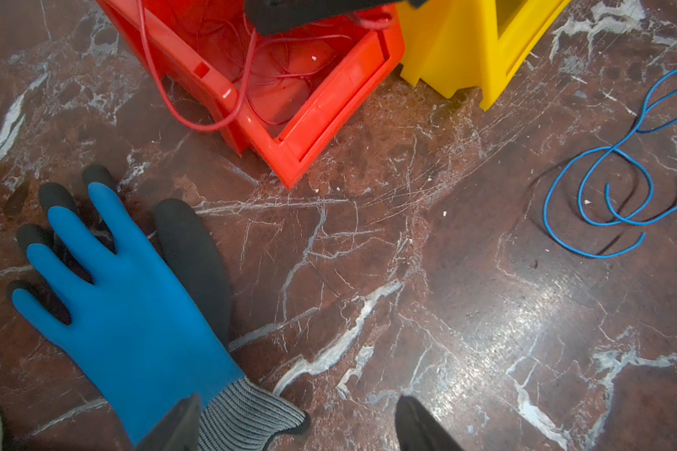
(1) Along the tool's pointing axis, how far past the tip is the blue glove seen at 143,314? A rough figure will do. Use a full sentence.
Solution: The blue glove seen at 143,314 lies ahead of the gripper tips, along the gripper axis, by 8cm.
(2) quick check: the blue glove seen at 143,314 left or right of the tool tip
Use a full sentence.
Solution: To line up with the blue glove seen at 143,314, the gripper must shift left.
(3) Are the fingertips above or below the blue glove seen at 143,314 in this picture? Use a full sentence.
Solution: The fingertips appear below the blue glove seen at 143,314 in the picture.
